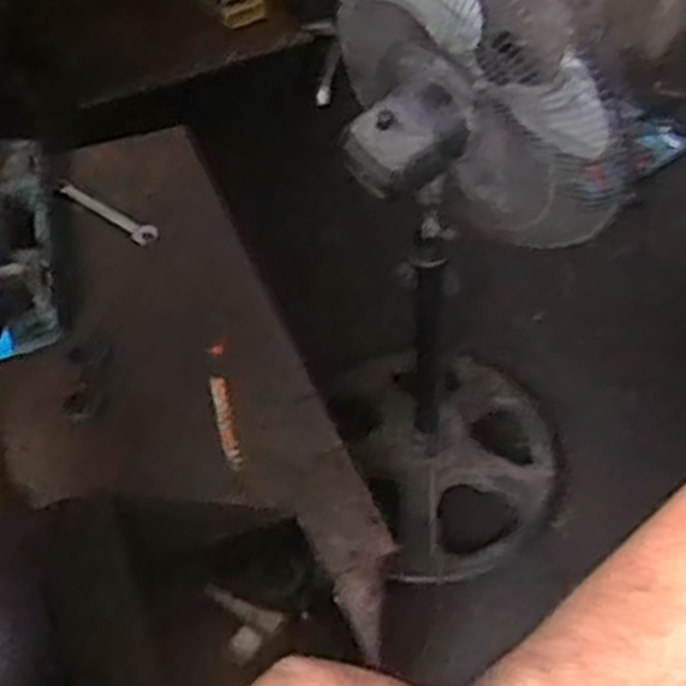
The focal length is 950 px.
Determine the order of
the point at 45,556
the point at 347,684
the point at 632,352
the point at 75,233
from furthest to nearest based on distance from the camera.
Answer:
the point at 632,352 → the point at 75,233 → the point at 45,556 → the point at 347,684

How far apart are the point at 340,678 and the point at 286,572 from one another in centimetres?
17.4

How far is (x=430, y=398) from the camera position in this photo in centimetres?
177.0

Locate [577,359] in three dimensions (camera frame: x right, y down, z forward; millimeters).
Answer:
(538, 38, 2167)

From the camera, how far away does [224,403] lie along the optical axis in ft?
2.86

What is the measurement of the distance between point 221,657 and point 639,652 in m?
0.21

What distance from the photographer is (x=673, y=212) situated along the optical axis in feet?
7.22

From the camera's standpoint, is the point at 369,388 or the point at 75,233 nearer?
the point at 75,233

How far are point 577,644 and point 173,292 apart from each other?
68.5cm

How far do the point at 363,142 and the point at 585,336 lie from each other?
1.18 m

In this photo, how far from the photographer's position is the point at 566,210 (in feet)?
4.09

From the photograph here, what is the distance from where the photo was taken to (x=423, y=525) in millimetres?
1680

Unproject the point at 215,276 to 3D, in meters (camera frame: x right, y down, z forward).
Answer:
(-0.135, -0.070, 1.008)

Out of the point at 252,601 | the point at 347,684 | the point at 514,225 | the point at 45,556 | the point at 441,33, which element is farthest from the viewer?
the point at 514,225

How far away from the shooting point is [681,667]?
0.39m

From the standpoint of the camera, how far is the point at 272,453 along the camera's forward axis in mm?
842

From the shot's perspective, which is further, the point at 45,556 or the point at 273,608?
the point at 273,608

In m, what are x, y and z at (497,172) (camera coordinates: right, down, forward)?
(0.215, -0.237, 1.299)

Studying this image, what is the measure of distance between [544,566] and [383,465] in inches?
13.21

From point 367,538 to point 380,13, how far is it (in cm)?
80.8

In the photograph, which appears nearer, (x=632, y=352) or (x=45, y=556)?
(x=45, y=556)

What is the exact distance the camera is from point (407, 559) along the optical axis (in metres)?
1.62

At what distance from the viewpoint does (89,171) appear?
113.6 centimetres
